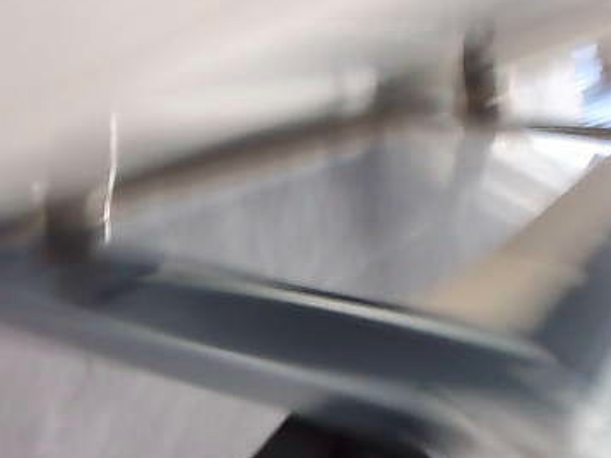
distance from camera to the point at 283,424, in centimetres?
11 cm

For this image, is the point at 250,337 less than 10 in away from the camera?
yes

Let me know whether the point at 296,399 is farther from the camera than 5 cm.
yes

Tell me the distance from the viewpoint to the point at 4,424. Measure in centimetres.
24 cm

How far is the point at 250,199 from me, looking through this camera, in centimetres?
36 cm

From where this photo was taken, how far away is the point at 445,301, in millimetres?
130 mm

